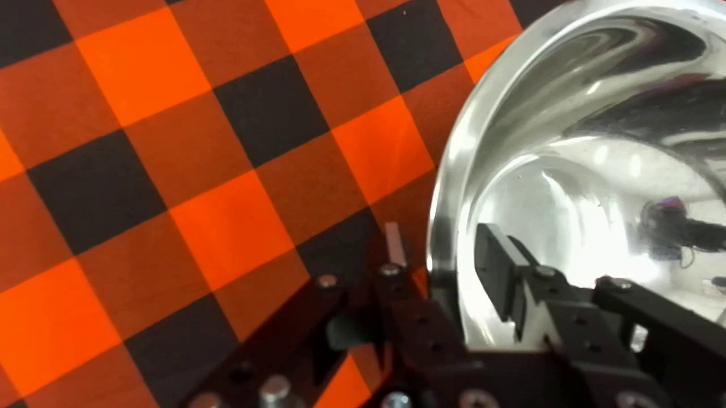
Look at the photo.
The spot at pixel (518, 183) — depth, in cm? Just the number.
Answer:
20.1
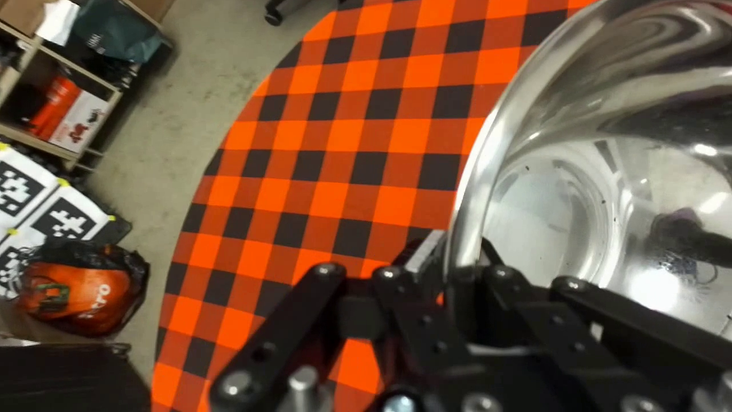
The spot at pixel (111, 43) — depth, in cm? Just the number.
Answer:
207.4
